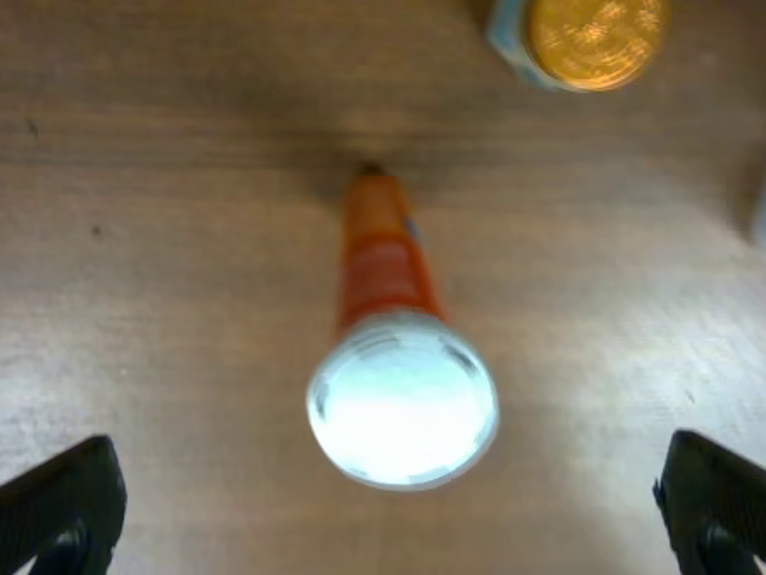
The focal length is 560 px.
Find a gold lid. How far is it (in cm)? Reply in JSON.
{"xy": [596, 16], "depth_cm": 16.0}
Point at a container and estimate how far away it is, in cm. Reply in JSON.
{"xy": [401, 388], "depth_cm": 9.8}
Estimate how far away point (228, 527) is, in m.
0.283
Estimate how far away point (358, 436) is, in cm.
9.9
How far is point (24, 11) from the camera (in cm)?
19.5
